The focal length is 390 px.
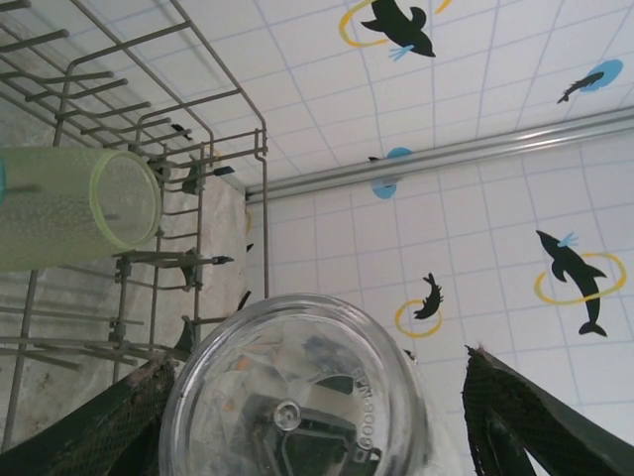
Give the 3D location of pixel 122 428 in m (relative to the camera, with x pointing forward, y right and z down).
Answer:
(0.068, -0.034, 0.033)

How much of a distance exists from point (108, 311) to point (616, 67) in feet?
2.411

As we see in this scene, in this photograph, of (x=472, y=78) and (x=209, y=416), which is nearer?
(x=209, y=416)

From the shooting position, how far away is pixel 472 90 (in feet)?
1.874

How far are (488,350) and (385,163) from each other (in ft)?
1.245

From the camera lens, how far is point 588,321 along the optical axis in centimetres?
61.3

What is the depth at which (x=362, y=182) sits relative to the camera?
776mm

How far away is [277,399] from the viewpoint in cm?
8.8

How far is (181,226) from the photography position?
1.782ft

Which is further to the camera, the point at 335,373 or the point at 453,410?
the point at 453,410

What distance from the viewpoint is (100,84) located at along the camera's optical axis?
442 millimetres

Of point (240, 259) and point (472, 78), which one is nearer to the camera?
point (472, 78)

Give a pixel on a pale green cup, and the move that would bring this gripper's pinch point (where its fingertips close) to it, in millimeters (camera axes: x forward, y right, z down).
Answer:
[79, 208], offset (104, -124, -49)

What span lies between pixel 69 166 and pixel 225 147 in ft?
1.558

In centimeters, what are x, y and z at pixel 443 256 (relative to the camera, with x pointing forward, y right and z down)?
(70.2, 23.1, 3.0)

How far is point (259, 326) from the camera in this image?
9.3cm

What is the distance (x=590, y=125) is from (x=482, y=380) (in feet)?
2.464

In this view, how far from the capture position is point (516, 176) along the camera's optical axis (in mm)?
699
